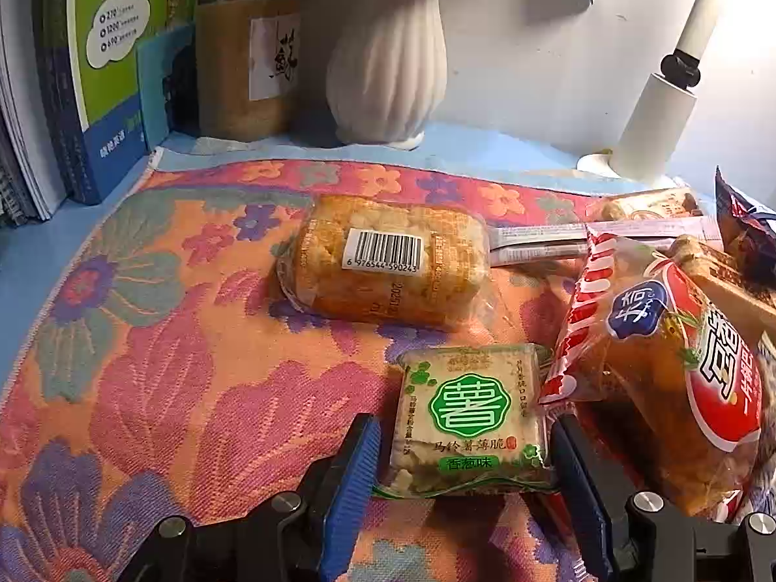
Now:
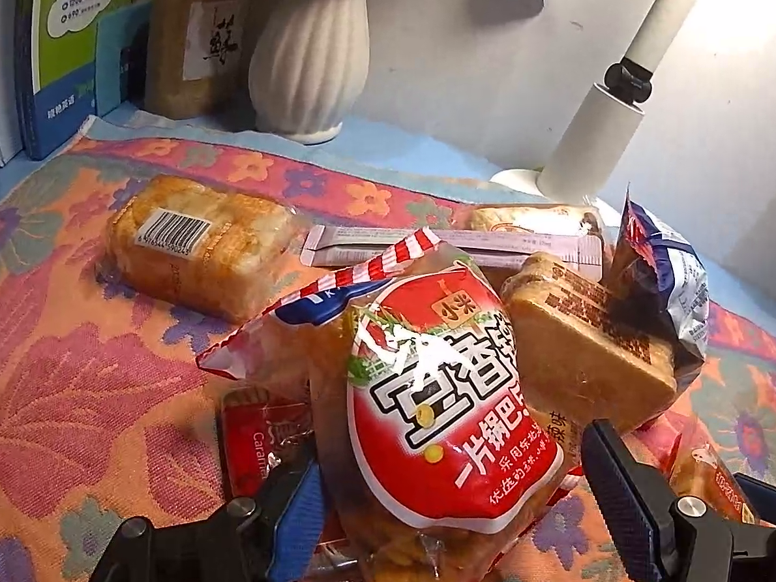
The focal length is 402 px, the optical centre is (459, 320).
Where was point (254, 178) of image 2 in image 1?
[388, 191]
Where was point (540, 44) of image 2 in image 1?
[592, 38]
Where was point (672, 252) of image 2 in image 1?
[771, 223]
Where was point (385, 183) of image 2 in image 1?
[509, 183]
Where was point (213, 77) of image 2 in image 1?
[281, 95]
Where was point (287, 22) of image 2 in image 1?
[373, 34]
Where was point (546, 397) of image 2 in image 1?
hidden
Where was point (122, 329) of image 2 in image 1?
[333, 360]
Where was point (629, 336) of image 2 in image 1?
[759, 291]
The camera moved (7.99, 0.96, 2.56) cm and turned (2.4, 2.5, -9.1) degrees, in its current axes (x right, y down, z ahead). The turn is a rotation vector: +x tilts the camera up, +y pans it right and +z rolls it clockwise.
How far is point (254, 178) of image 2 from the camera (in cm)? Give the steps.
Same point in image 1: (388, 191)
Lens distortion: too large to triangulate
Depth ≈ 20.2 cm
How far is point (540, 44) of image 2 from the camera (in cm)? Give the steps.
Same point in image 1: (592, 38)
Lens distortion: too large to triangulate
Depth ≈ 28.2 cm
